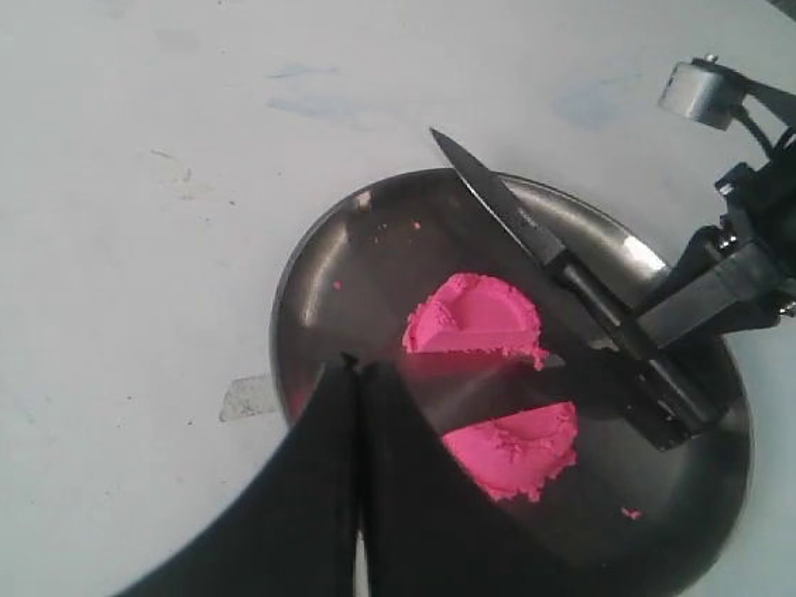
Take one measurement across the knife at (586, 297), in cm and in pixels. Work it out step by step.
Actual size ~ 24.6 cm
Endpoints: (431, 130), (705, 426)
Apparent size = sqrt((705 - 431)**2 + (426 - 130)**2) = 403 px
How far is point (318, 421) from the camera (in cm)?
9.4
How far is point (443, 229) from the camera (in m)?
0.432
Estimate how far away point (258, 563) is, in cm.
6.3
